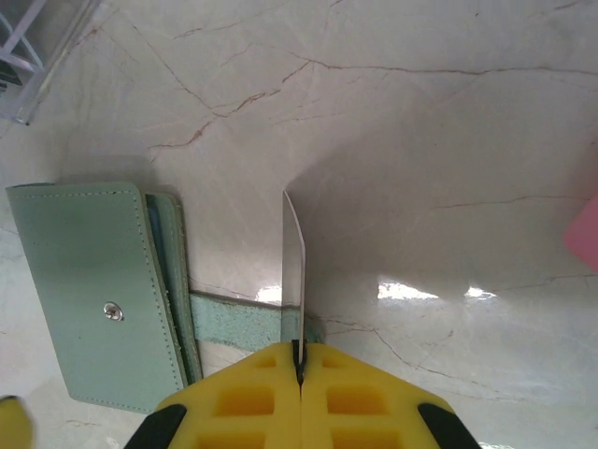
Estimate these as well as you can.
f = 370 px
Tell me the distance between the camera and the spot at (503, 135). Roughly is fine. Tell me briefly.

The scene depth at the spot at (503, 135) is 0.09 meters.

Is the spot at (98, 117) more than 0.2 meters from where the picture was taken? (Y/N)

N

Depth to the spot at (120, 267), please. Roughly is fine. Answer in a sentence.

The spot at (120, 267) appears at a camera distance of 0.14 meters.

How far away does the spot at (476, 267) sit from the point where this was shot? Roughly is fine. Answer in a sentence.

From where the picture was taken, the spot at (476, 267) is about 0.10 meters away.

